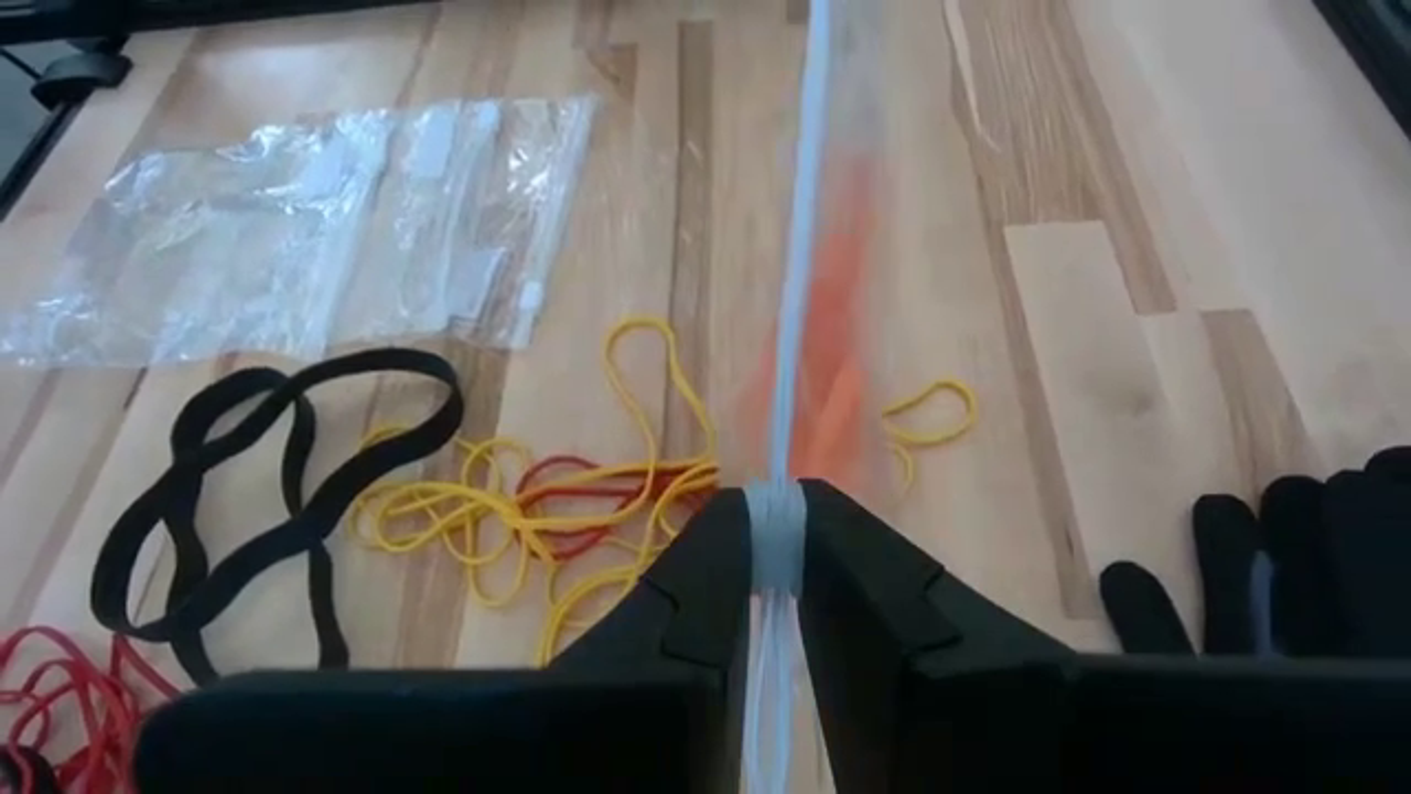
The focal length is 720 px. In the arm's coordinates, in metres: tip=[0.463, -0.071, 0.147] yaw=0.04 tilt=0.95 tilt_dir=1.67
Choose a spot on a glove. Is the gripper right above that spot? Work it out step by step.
Glove: pixel (1306, 565)
Where the gripper would land: (773, 708)
Error right in the image ≈ 0.164 m
Error up in the image ≈ 0.032 m
Image right, in the arm's axes = (cos(yaw), sin(yaw)) = (cos(0.04), sin(0.04)) = (0.999, 0.040)
Image up, in the arm's axes = (-sin(yaw), cos(yaw)) = (-0.040, 0.999)
Move = error right · image right + error up · image up = 0.164 · (0.999, 0.040) + 0.032 · (-0.040, 0.999) = (0.163, 0.039) m
Goal = tip + move = (0.463, -0.071) + (0.163, 0.039) = (0.626, -0.032) m
Length of the move = √(0.163² + 0.039²) = 0.168 m
Lined up (within 0.02 m)? 0.168 ≥ 0.02, so no
